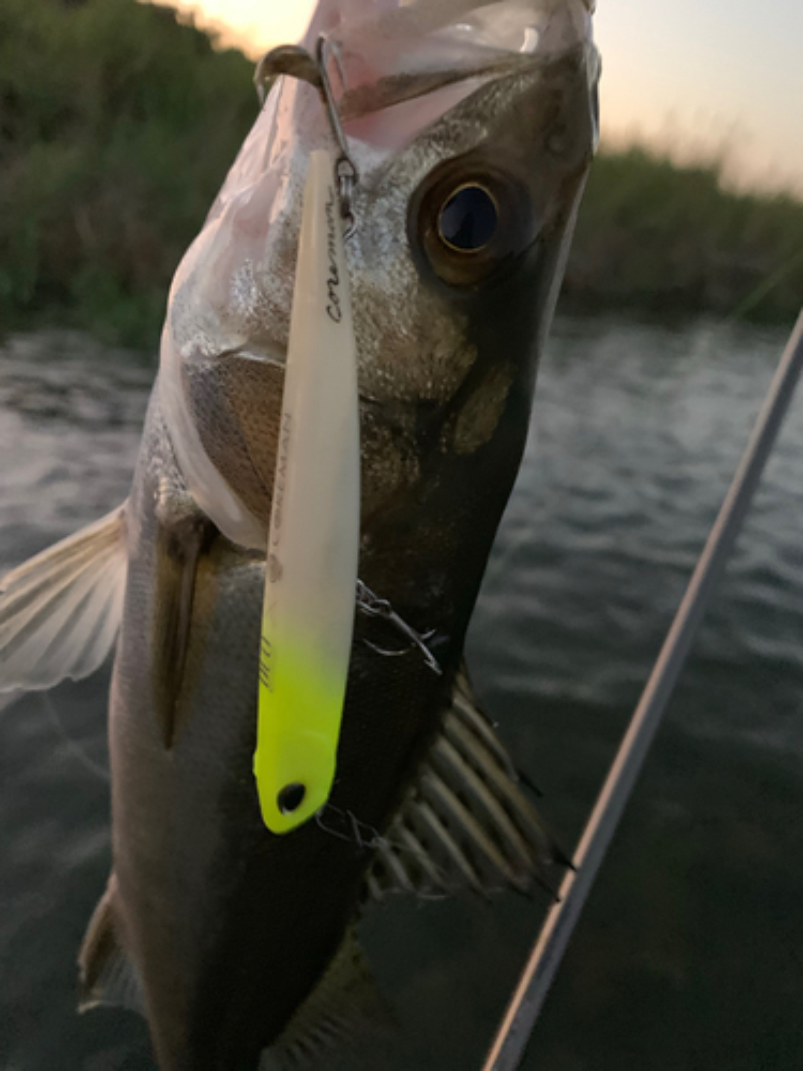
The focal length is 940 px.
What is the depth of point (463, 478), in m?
0.240
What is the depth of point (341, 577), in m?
0.173
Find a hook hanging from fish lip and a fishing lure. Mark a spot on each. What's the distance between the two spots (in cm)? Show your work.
Hook hanging from fish lip: at (324, 86), depth ≈ 18.4 cm
Fishing lure: at (311, 530), depth ≈ 16.8 cm
Offset in the image plane ≈ 8.7 cm
Depth offset = 18.4 - 16.8 = 1.6 cm
Distance = √(offset in the image plane² + depth offset²) = √(8.7² + 1.6²) = 8.8 cm
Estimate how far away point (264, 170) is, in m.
0.212
